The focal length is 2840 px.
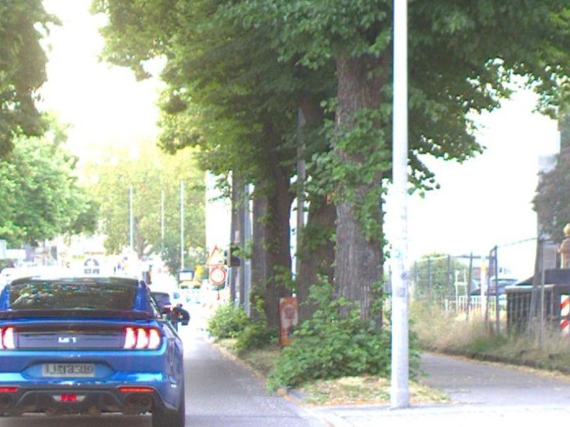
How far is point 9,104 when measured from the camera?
75.4 meters

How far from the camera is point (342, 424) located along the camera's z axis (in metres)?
25.7

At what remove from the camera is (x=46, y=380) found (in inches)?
902

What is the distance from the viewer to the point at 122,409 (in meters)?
23.9

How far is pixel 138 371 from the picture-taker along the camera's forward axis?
23.0 metres

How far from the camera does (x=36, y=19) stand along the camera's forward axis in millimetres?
63573

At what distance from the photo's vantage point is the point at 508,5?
110 feet

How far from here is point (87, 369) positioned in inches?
901
